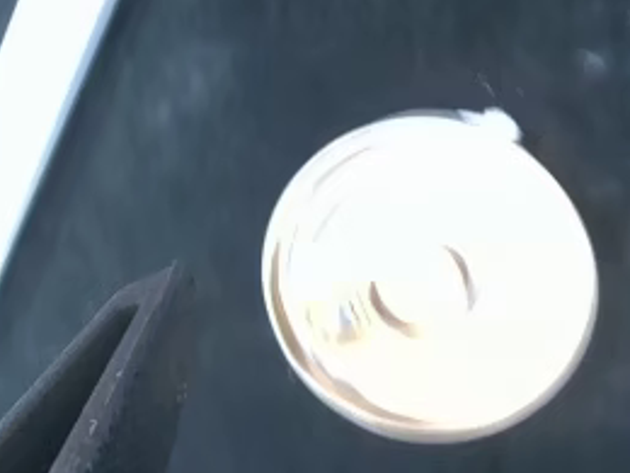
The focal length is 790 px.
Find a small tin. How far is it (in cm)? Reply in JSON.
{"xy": [425, 248], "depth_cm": 15.4}
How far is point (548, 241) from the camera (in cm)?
15.1
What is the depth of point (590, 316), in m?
0.156
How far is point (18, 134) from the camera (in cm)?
17.4
